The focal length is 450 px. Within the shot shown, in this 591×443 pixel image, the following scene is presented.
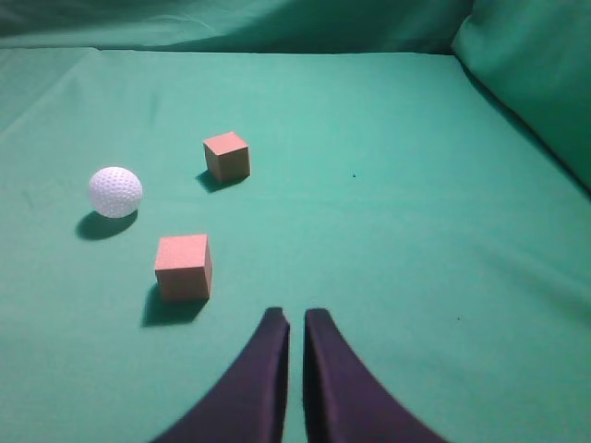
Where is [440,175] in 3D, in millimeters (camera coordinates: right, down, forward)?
(124, -25, 393)

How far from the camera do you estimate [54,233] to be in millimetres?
345

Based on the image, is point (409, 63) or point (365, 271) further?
point (409, 63)

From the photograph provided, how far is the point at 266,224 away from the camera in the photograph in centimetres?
34.7

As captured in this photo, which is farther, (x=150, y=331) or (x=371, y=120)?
(x=371, y=120)

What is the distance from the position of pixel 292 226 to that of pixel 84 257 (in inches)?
5.89

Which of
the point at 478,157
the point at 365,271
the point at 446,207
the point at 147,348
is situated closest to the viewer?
the point at 147,348

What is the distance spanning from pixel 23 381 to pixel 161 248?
0.327 feet

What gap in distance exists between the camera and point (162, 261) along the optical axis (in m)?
0.27

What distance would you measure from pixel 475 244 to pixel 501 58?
0.29 meters

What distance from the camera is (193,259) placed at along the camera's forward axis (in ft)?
0.89

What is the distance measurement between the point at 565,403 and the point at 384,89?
393mm

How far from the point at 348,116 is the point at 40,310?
1.099 ft

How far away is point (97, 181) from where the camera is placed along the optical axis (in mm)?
334

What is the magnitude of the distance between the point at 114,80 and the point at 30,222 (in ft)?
0.94

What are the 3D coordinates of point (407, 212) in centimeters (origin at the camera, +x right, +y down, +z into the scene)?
(8.6, 0.6, 35.4)

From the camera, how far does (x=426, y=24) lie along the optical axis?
2.096ft

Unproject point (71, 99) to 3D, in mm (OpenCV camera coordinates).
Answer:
(-266, -124, 537)

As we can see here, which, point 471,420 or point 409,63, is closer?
point 471,420

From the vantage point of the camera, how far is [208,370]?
24.9 cm

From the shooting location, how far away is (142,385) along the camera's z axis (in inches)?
9.58

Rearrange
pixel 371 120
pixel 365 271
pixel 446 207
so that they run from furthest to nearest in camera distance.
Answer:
pixel 371 120 → pixel 446 207 → pixel 365 271

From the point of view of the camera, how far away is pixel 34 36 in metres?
0.70
